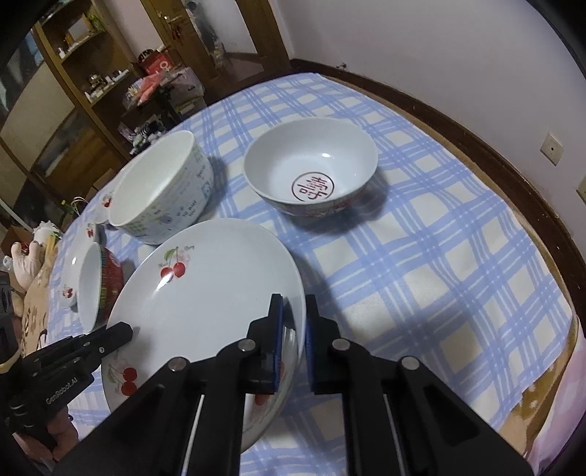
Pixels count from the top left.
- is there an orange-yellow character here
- Nope
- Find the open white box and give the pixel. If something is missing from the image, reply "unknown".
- unknown
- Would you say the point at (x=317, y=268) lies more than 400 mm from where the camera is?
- Nope
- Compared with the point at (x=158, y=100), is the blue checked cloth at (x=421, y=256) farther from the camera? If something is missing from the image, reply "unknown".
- Nope
